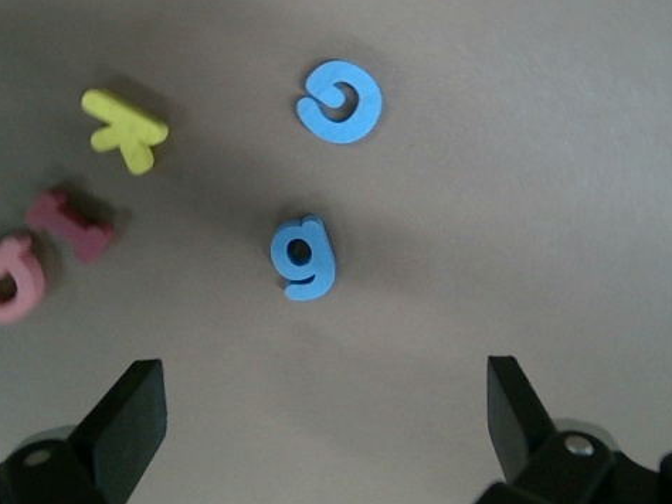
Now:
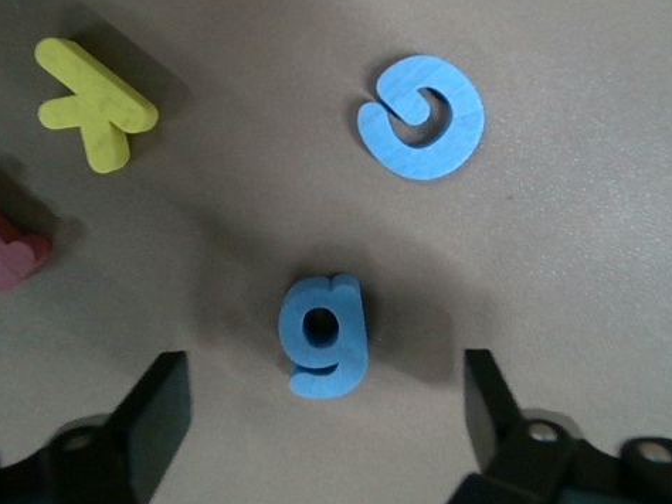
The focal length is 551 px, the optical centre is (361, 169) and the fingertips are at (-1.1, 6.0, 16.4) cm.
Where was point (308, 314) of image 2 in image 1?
[289, 244]
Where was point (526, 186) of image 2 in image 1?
[422, 136]
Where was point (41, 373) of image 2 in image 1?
[121, 315]
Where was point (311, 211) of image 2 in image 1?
[280, 175]
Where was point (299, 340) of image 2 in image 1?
[286, 262]
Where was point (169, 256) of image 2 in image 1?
[191, 223]
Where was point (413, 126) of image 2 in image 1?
[334, 108]
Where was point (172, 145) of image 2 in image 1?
[180, 148]
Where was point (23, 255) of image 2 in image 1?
[96, 237]
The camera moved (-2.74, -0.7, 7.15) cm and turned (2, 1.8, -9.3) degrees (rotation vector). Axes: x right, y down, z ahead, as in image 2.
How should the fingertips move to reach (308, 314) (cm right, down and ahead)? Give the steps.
In image 1: (289, 244)
Lens distortion: small
Without the rotation = (289, 244) rotated by (-2, -1.8, 9.3) degrees = (258, 250)
Disparity in y = 250 - 314 = -64 px
Pixels from centre = 250 - 169 = 81 px
Depth = (focal length * move down - pixels from centre * move ahead) / disparity = (551 * (-0.7) - 81 * 7.15) / (-64) = (-385.7 - 579.15) / (-64) = -964.85 / (-64) = 15.1 cm
Right of the camera = (x - centre x) * depth / focal length = (308 - 361) * 15.1 / 551 = -1.5 cm
Down from the camera = (y - centre y) * depth / focal length = (314 - 169) * 15.1 / 551 = 4.0 cm
From the fingertips = (right, down, depth) - fingertips = (-1.5, 4.0, 15.1) - (-1.1, 6.0, 16.4) = (-0.4, -2.0, -1.3) cm
Between the fingers? no
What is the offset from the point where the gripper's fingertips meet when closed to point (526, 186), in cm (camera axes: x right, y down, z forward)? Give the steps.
In image 1: (422, 136)
Lens distortion: small
Without the rotation = (422, 136) rotated by (-2, -1.8, 9.3) degrees = (407, 164)
Disparity in x = 407 - 526 = -119 px
Pixels from centre = 407 - 361 = 46 px
Depth = (focal length * move right - pixels from centre * move ahead) / disparity = (551 * (-2.74) - 46 * 7.15) / (-119) = (-1509.74 - 328.9) / (-119) = -1838.64 / (-119) = 15.5 cm
Right of the camera = (x - centre x) * depth / focal length = (526 - 361) * 15.5 / 551 = 4.6 cm
Down from the camera = (y - centre y) * depth / focal length = (186 - 169) * 15.5 / 551 = 0.5 cm
From the fingertips = (right, down, depth) - fingertips = (4.6, 0.5, 15.5) - (-1.1, 6.0, 16.4) = (5.7, -5.5, -0.9) cm
Between the fingers? no
